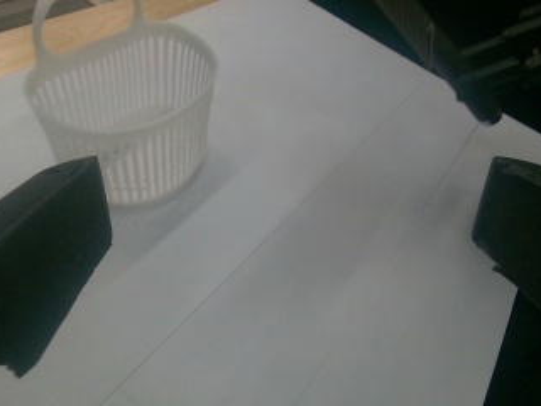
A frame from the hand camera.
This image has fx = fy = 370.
### Need depth of the surface at (501,212) from the camera. [centimetres]
8.1 cm.

### Need depth of the surface at (445,354) from the camera. [centimetres]
28.4 cm.

### Need depth of the surface at (32,256) from the camera. [centimetres]
6.2 cm.

### Need depth of the surface at (316,76) from the camera. [centimetres]
46.8 cm.

### Need depth of the surface at (26,220) from the camera. [centimetres]
6.0 cm.

### Need depth of the surface at (340,322) from the camera. [centimetres]
28.1 cm.

